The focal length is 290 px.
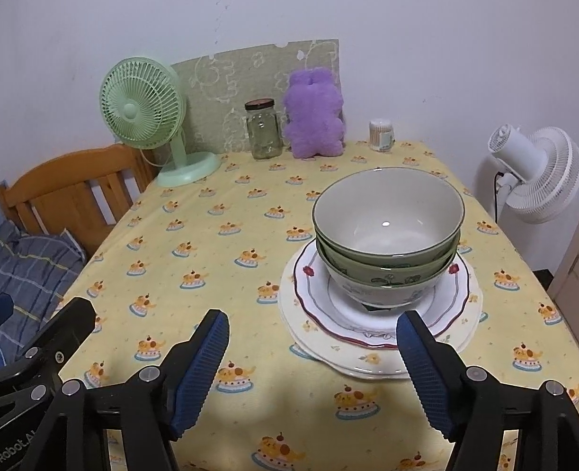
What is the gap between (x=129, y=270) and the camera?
16.25 inches

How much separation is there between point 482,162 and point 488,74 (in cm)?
28.1

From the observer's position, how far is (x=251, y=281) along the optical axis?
14.34 inches

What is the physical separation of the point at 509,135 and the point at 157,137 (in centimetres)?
81.0

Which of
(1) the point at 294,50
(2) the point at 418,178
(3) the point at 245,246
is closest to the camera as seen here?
(2) the point at 418,178

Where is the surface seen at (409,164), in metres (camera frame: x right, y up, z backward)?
(0.257, 0.155, -0.582)

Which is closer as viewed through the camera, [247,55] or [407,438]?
[407,438]

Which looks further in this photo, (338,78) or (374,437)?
(338,78)

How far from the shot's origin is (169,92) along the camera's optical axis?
496mm

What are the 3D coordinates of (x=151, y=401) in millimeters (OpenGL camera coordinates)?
(-39, -44, -64)

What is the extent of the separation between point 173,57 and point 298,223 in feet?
1.918

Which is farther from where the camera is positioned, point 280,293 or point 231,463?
point 280,293

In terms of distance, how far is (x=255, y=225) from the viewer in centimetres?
46.7

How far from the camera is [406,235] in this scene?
25.6cm

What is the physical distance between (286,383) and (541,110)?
3.382 feet

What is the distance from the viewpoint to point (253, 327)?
30.4 centimetres

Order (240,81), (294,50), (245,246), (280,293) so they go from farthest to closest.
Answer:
(240,81), (294,50), (245,246), (280,293)

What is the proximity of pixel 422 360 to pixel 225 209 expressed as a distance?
0.476 meters

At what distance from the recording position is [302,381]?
0.245m

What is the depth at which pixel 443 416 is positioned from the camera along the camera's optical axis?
0.197 feet

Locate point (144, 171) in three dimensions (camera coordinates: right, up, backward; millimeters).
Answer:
(-438, 191, -784)

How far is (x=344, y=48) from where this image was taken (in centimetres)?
60.5

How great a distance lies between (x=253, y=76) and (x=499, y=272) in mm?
683
